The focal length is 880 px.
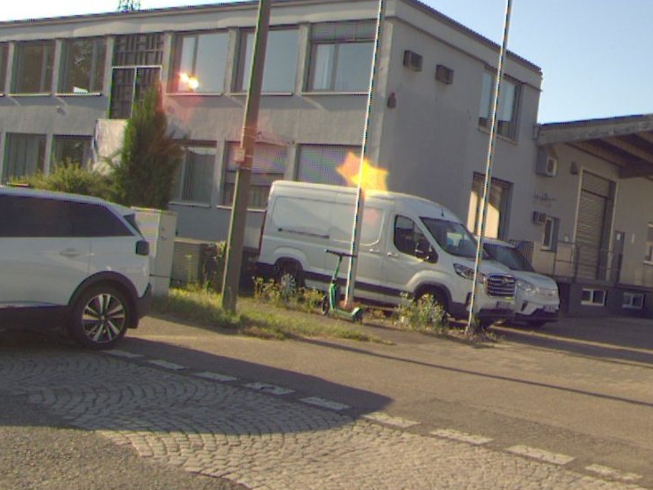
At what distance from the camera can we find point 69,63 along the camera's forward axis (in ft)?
106

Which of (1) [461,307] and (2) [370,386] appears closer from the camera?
(2) [370,386]

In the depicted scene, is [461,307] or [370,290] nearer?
[461,307]

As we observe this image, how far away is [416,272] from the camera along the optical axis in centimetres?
1699

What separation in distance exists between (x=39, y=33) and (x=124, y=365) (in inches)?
1018

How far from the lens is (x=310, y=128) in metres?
24.2

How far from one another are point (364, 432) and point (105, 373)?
306cm

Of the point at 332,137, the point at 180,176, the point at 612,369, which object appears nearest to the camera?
the point at 612,369

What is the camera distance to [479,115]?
25770 mm

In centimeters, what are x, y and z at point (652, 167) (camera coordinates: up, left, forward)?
(295, -1262, 3272)

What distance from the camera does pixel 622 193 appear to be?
3404cm

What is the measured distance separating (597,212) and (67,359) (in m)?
27.0

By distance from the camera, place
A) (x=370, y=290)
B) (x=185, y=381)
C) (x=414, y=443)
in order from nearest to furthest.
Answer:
1. (x=414, y=443)
2. (x=185, y=381)
3. (x=370, y=290)

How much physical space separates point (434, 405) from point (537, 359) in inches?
201

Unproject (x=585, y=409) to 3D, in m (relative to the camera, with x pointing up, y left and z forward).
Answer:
(-1.65, -2.70, 8.81)

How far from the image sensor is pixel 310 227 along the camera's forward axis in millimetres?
18884

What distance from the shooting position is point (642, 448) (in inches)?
284

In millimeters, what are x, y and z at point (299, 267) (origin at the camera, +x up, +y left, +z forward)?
(-464, 525, 19321)

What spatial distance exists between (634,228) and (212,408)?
101ft

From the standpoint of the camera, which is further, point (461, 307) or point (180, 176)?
point (180, 176)

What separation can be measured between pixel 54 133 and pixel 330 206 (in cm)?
1638

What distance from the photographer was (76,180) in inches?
990

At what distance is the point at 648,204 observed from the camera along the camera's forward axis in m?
36.2
